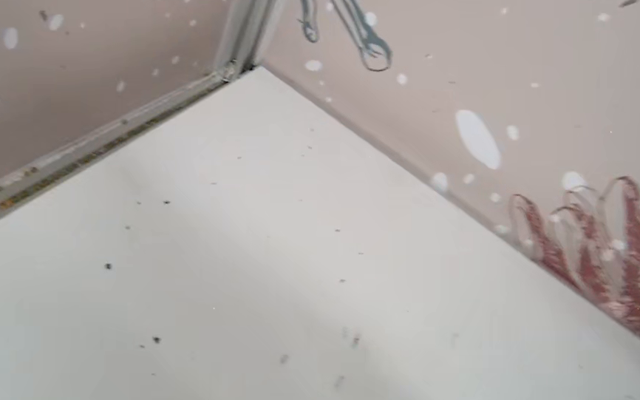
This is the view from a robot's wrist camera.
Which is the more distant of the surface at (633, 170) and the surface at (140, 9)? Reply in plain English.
Of the surface at (633, 170) and the surface at (140, 9), the more distant from the viewpoint is the surface at (633, 170).
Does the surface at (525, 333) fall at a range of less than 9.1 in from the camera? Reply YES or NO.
NO
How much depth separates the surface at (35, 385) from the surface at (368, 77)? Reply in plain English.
In this image, the surface at (368, 77) is behind the surface at (35, 385) by roughly 12.2 in.
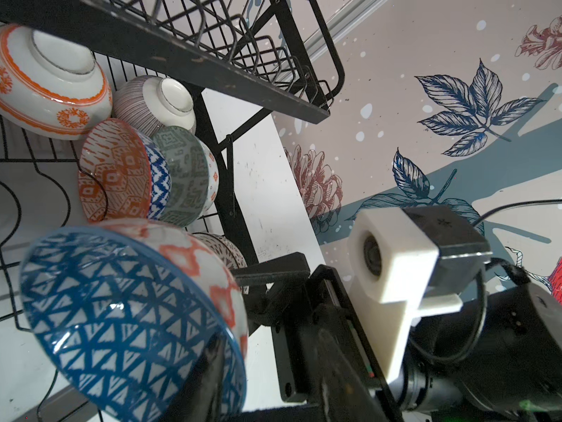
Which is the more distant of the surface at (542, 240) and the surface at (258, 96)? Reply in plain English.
Of the surface at (542, 240) and the surface at (258, 96), the more distant from the viewpoint is the surface at (542, 240).
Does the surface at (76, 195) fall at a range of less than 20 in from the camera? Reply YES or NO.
YES
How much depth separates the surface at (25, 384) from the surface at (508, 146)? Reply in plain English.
In this image, the surface at (508, 146) is behind the surface at (25, 384) by roughly 12.2 in.
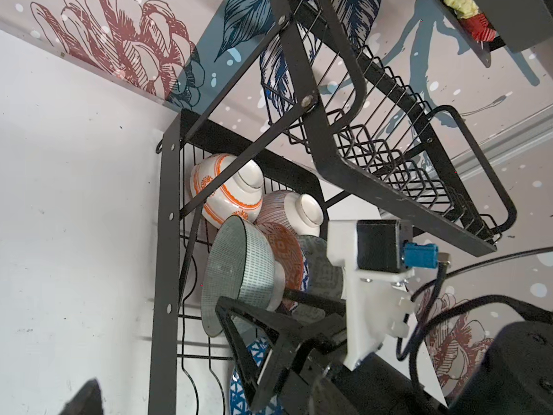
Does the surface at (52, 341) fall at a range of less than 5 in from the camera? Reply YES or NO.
NO
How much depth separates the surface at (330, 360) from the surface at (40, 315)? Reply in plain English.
In this image, the surface at (40, 315) is behind the surface at (330, 360) by roughly 1.5 in.
